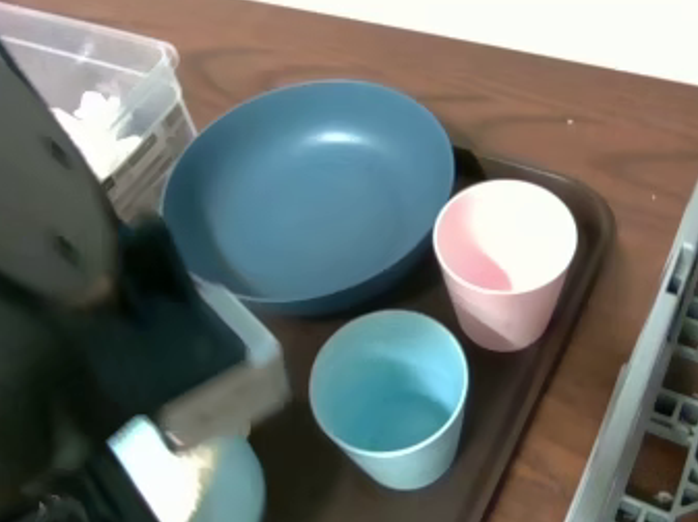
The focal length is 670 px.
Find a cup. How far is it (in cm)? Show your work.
Pixel: (506, 228)
Endpoints: (469, 335), (525, 184)
Size in pixels = sqrt((525 - 469)^2 + (335 - 184)^2) = 161 px
Real size ≈ 9.2 cm
Depth = focal length * real size / size in pixels = 670 * 9.2 / 161 = 38.3 cm
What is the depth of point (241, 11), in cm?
66.4
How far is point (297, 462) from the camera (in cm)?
39.1
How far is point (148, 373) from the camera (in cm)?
18.6
